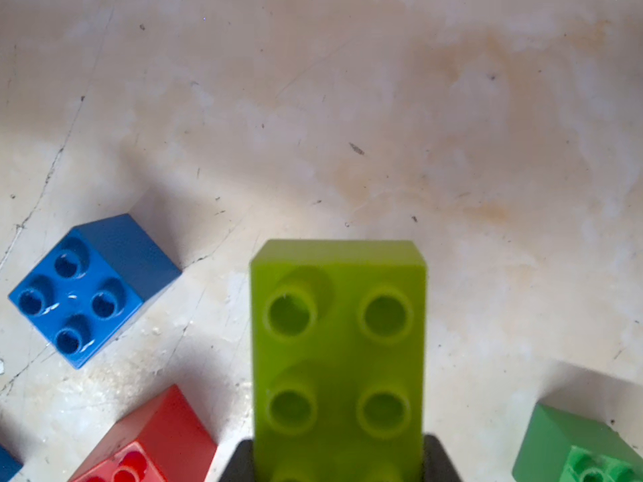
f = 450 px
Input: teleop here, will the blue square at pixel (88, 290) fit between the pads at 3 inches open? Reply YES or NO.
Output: YES
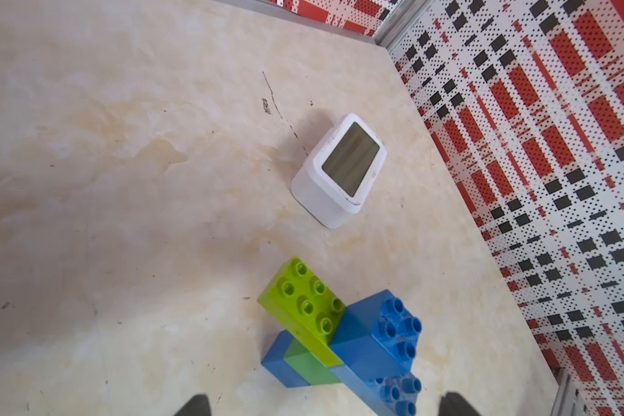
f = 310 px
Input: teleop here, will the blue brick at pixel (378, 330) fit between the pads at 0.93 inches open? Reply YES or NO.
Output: NO
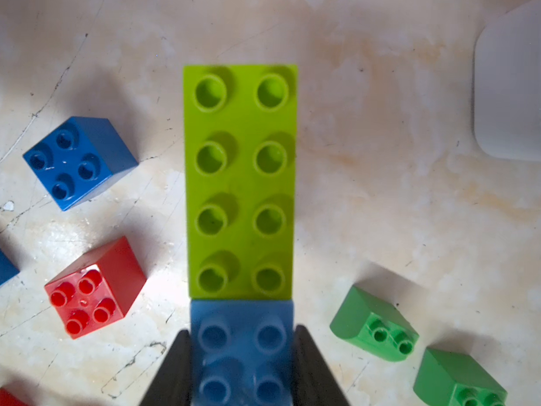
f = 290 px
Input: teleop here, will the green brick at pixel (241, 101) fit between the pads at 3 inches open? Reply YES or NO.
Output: YES
